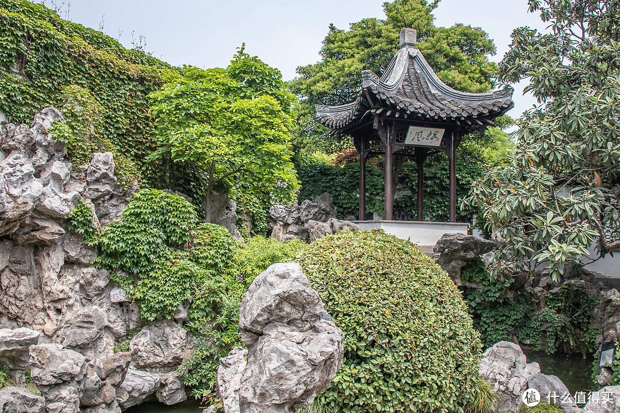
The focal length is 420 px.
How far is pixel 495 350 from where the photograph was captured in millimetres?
5211

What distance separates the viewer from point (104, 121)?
8.37 m

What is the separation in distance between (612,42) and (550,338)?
5.54 m

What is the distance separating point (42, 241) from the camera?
6.34 m

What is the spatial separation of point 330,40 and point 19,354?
51.5 feet

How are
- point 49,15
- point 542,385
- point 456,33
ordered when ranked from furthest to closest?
point 456,33
point 49,15
point 542,385

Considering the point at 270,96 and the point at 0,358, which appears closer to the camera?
the point at 0,358

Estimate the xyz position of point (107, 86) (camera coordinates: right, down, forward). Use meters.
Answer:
(-4.27, -2.53, 8.77)

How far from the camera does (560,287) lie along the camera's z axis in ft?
29.9

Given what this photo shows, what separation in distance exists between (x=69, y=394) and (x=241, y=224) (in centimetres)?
648

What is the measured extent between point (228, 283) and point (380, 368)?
386 centimetres

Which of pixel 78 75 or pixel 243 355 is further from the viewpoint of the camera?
pixel 78 75

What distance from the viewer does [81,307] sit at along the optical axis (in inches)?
257

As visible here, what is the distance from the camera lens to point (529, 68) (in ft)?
24.0

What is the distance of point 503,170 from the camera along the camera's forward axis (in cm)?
647

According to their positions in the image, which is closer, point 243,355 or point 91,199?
point 243,355

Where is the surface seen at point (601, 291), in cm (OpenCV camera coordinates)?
(593, 172, 847)

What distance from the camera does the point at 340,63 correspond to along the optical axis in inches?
624

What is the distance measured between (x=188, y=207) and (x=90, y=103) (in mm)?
2890

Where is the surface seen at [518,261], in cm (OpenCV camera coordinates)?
(343, 91, 685)

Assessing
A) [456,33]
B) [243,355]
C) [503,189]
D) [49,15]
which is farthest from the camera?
[456,33]

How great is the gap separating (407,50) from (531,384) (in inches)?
369

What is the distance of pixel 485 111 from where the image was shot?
9.55 m
